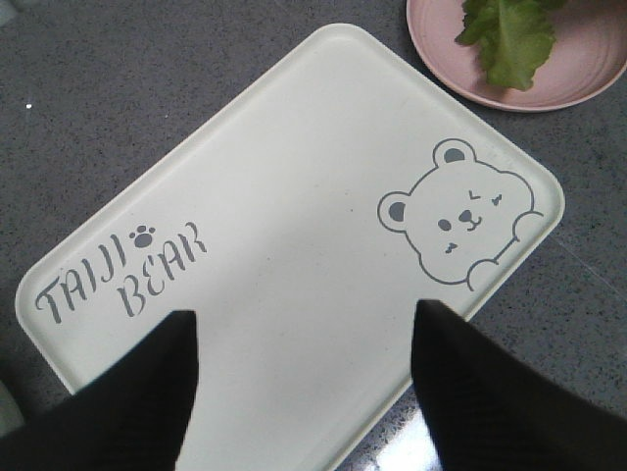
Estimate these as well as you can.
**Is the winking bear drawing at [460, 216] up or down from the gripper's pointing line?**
Down.

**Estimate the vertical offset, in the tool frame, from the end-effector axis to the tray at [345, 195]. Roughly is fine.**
Down by 61 mm.

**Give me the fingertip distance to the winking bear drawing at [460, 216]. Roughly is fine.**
Roughly 299 mm.

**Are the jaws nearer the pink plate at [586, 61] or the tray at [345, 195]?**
The tray.

